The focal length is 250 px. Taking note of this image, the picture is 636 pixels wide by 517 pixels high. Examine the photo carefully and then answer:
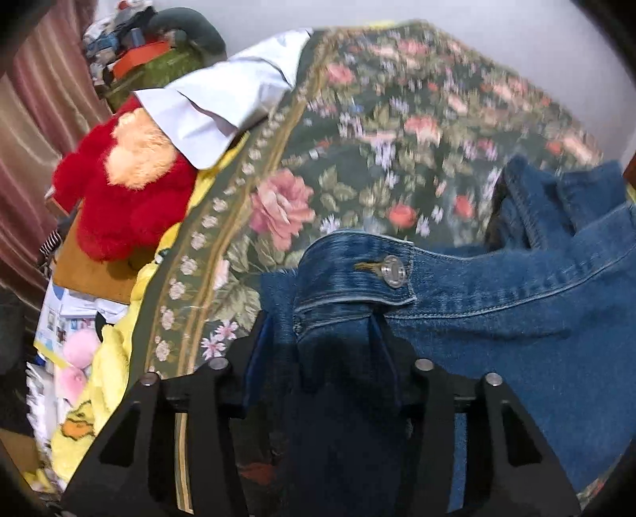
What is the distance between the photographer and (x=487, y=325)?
0.112 meters

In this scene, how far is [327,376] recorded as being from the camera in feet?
0.334

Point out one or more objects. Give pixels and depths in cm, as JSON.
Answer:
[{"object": "red plush toy", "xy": [127, 199], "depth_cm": 21.7}, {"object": "floral bedspread", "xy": [358, 139], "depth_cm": 20.1}, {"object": "blue denim jacket", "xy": [497, 318], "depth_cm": 11.1}, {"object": "metal button", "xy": [392, 271], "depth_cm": 10.7}]

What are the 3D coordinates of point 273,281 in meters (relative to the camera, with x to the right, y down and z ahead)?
(-0.025, 0.014, 0.131)

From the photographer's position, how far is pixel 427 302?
0.110 meters

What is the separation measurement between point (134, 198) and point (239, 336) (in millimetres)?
229

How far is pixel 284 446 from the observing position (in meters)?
0.090

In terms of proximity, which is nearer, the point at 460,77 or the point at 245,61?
the point at 460,77

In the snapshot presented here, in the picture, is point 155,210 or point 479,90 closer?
point 155,210

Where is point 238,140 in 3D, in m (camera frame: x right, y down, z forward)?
(-0.103, -0.147, 0.276)

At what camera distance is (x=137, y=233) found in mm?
224

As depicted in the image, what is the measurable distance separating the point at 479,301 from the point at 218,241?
0.163m

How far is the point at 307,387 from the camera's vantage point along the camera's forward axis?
0.103m

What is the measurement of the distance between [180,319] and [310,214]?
0.108m

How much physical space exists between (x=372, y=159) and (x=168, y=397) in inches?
8.09

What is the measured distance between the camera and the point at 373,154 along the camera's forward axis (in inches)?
7.52

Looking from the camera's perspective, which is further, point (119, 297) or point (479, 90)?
point (479, 90)

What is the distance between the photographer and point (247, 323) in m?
0.125
